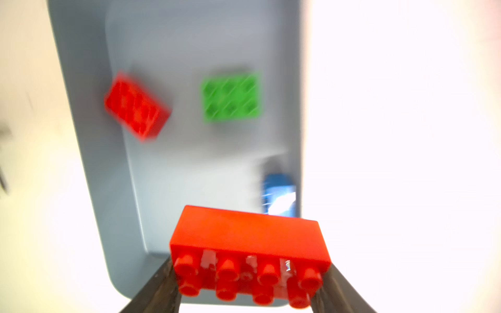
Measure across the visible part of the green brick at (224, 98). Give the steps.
Real size ≈ 4.8 cm
Edge pixels: (202, 100), (259, 95)
Size in the image = √((259 - 202)² + (100 - 95)²) = 57 px
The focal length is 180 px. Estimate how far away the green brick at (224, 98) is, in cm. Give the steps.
Depth = focal length × real size / size in the image = 180 × 4.8 / 57 = 15.2 cm
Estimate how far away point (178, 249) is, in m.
0.065
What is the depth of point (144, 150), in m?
0.186
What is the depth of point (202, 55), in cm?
16.5
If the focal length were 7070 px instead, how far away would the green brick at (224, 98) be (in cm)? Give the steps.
Depth = focal length × real size / size in the image = 7070 × 4.8 / 57 = 595.4 cm
